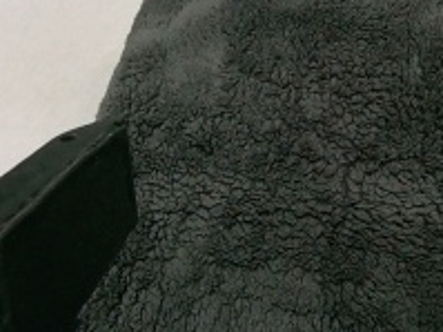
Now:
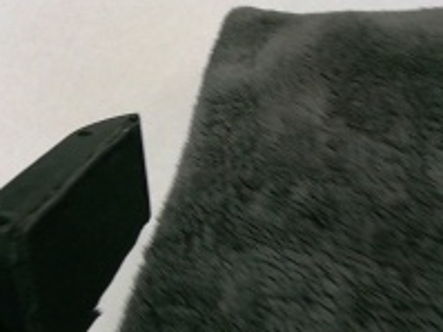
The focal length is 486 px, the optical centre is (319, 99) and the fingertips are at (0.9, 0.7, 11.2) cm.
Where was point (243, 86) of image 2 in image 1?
[155, 46]
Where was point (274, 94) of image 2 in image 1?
[181, 50]
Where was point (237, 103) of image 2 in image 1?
[148, 59]
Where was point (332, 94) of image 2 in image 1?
[230, 47]
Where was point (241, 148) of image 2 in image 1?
[147, 95]
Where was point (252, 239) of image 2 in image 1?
[147, 167]
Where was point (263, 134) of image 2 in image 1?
[168, 83]
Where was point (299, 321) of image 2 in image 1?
[176, 229]
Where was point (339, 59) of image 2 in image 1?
[238, 17]
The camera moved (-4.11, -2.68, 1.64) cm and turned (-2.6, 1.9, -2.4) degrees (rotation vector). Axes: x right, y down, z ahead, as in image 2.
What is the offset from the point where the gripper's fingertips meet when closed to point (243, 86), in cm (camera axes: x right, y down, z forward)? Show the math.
In image 1: (155, 46)
Lens distortion: small
Corrected for the turn = (155, 46) rotated by (2.6, -1.9, 2.4) degrees = (139, 15)
Shift in x = 139 - 243 = -104 px
Pixels from centre = 139 - 319 = -180 px
Depth = (focal length · move right - pixels from centre · move ahead) / shift = (486 · (-4.11) - (-180) · 1.64) / (-104) = (-1997.46 - (-295.2)) / (-104) = -1702.26 / (-104) = 16.4 cm
Right of the camera = (x - centre x) · depth / focal length = (243 - 319) · 16.4 / 486 = -2.6 cm
Down from the camera = (y - centre y) · depth / focal length = (86 - 99) · 16.4 / 486 = -0.4 cm
From the fingertips = (right, down, depth) - fingertips = (-2.6, -0.4, 16.4) - (0.9, 0.7, 11.2) = (-3.5, -1.1, 5.2) cm
Between the fingers? no
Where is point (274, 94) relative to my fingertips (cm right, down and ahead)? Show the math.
In image 1: (181, 50)
Lens distortion: small
Corrected for the turn = (181, 50) rotated by (2.6, -1.9, 2.4) degrees = (165, 21)
Shift in x = 165 - 274 = -109 px
Pixels from centre = 165 - 319 = -154 px
Depth = (focal length · move right - pixels from centre · move ahead) / shift = (486 · (-4.11) - (-154) · 1.64) / (-109) = (-1997.46 - (-252.56)) / (-109) = -1744.9 / (-109) = 16.0 cm
Right of the camera = (x - centre x) · depth / focal length = (274 - 319) · 16.0 / 486 = -1.5 cm
Down from the camera = (y - centre y) · depth / focal length = (94 - 99) · 16.0 / 486 = -0.2 cm
From the fingertips = (right, down, depth) - fingertips = (-1.5, -0.2, 16.0) - (0.9, 0.7, 11.2) = (-2.4, -0.9, 4.8) cm
Between the fingers? no
